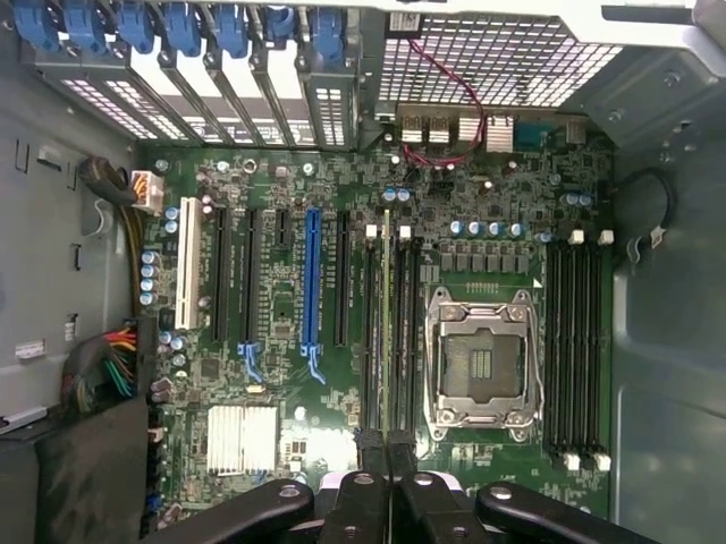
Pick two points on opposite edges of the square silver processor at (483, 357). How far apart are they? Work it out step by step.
Real span ≈ 8.3 cm
Edges: (483, 304), (483, 427)
Apparent span = 427 − 304 = 123 px
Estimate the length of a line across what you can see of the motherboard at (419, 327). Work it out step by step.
Real span ≈ 30.3 cm
Edges: (160, 327), (608, 327)
Apparent span = 608 − 160 = 448 px
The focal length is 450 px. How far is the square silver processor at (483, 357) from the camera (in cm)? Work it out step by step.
Depth = focal length × real span ÷ apparent span = 450 × 8.3 ÷ 123 = 30.4 cm
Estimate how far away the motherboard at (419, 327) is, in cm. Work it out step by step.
Depth = focal length × real span ÷ apparent span = 450 × 30.3 ÷ 448 = 30.4 cm
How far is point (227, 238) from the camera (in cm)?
30.0
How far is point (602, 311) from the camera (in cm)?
30.5
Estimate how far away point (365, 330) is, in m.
0.301
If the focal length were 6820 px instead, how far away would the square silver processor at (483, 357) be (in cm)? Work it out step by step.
Depth = focal length × real span ÷ apparent span = 6820 × 8.3 ÷ 123 = 460.2 cm
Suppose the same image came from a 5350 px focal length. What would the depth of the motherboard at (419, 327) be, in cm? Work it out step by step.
Depth = focal length × real span ÷ apparent span = 5350 × 30.3 ÷ 448 = 361.8 cm
